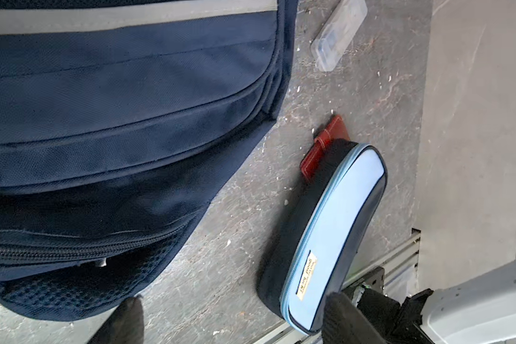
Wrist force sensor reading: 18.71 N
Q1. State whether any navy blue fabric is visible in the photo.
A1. Yes, there is a large navy blue fabric item on the left.

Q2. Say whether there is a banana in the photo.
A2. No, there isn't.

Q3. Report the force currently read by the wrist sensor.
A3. The wrist force sensor reads 18.71 N.

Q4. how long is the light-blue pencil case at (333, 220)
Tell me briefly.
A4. Roughly 215 millimetres at its longest.

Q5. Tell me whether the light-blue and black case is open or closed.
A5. Closed

